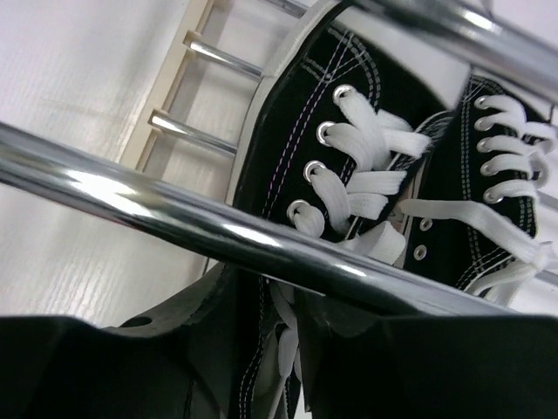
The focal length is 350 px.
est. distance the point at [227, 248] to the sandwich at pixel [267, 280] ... not in the image
range to the point at [92, 255] ... 22.8 cm
the point at [282, 161]/the point at [219, 223] closer to camera ... the point at [219, 223]
shelf rod in view ... yep
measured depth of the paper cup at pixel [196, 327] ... not in this picture
